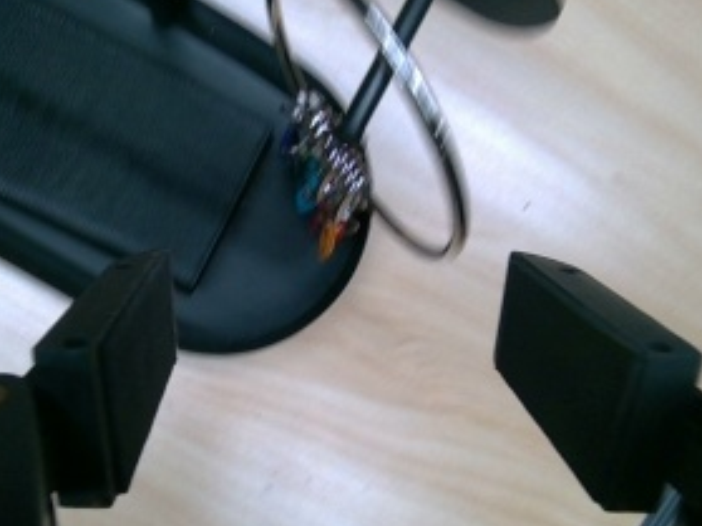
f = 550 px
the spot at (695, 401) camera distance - 0.076 meters
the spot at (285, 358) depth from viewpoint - 0.294 meters
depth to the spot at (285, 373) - 0.294 meters
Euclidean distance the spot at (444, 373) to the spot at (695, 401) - 0.238 meters
